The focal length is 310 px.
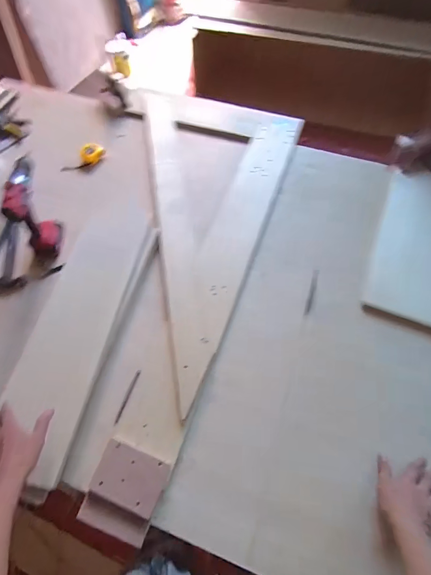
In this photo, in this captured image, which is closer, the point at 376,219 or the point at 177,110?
the point at 376,219

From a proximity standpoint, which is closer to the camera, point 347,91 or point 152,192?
point 152,192

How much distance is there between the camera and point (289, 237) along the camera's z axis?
0.93 meters

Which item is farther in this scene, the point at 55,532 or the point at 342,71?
the point at 342,71

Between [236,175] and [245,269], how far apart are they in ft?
1.17

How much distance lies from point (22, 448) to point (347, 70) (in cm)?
198.8

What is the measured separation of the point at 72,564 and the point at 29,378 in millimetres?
880

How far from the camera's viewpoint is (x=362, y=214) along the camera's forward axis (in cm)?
91.6

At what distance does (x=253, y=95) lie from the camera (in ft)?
6.55

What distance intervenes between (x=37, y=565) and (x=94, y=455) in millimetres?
817

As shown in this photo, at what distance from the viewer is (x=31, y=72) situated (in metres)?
1.89

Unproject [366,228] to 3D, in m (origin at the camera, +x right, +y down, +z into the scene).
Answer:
(0.432, -0.168, 0.893)

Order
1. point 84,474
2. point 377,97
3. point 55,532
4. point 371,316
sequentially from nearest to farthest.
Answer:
point 84,474, point 371,316, point 55,532, point 377,97

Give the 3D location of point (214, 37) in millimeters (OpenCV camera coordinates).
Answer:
(-8, -1505, 1883)

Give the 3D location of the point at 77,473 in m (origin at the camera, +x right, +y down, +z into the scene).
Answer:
(-0.288, 0.388, 0.651)

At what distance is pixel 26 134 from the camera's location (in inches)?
45.19

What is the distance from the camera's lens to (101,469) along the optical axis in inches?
25.31

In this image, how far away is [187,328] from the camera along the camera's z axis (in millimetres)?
787

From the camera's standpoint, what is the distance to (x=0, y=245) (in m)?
0.91

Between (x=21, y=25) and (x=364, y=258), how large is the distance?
224.1 cm

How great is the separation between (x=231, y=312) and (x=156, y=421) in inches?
12.52

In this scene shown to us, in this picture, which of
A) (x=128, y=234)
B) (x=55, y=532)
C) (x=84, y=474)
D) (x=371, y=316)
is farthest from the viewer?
(x=55, y=532)

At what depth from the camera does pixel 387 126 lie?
1497mm
